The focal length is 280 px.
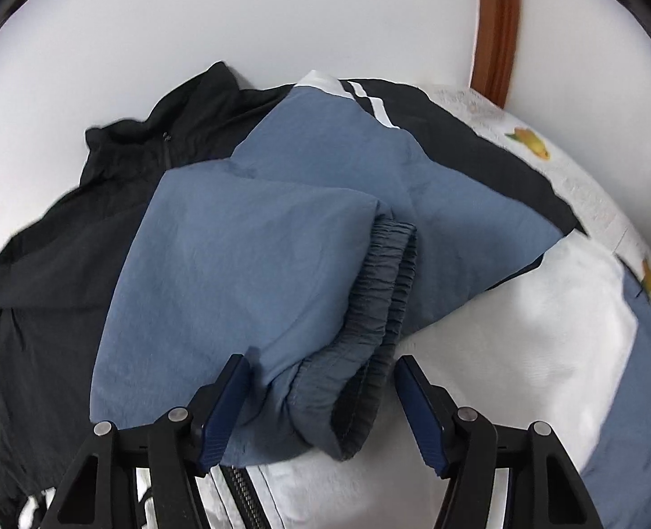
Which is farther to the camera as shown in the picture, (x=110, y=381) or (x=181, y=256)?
(x=181, y=256)

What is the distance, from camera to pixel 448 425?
0.061 metres

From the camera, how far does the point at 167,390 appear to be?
99 mm

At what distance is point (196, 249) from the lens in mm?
135

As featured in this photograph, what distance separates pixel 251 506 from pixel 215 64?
40.4cm

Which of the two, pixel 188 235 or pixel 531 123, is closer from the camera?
pixel 188 235

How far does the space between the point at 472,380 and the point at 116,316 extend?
185 mm

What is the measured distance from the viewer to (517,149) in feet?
0.813

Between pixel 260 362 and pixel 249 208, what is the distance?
7.9cm

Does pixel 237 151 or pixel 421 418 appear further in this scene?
pixel 237 151

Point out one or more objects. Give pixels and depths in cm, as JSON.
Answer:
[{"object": "cuff", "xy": [371, 336], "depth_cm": 9.0}]

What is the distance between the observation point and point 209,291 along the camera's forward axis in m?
0.121

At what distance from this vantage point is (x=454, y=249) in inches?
5.29

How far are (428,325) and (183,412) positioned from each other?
4.48 inches

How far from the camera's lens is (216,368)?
0.341 feet

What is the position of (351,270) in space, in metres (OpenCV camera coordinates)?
(0.009, 0.002, 0.098)

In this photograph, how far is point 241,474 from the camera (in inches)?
3.59

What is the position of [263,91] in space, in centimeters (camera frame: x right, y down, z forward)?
(-7.8, -22.3, 30.0)
